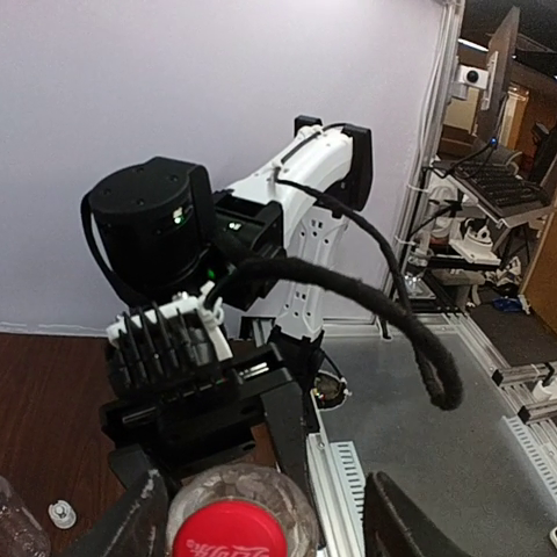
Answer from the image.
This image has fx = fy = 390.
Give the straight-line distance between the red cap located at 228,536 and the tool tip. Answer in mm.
16 millimetres

